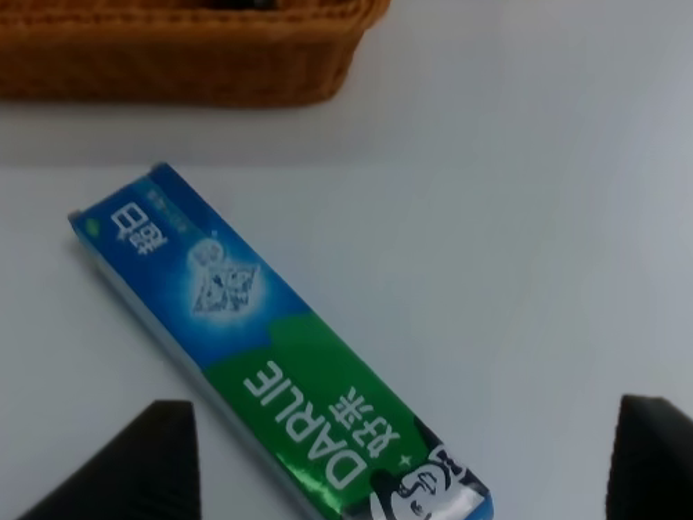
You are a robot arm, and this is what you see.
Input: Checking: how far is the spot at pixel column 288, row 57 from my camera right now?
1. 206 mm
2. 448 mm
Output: 2
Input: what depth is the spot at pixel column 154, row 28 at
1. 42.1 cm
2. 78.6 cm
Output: 1
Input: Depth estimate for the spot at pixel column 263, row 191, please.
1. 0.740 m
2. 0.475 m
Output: 2
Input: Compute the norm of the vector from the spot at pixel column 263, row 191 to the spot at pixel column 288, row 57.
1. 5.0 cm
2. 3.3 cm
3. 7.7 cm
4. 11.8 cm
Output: 3
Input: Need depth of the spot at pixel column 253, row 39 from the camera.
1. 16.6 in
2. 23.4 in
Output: 1
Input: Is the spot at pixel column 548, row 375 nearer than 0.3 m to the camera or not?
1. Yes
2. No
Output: 2
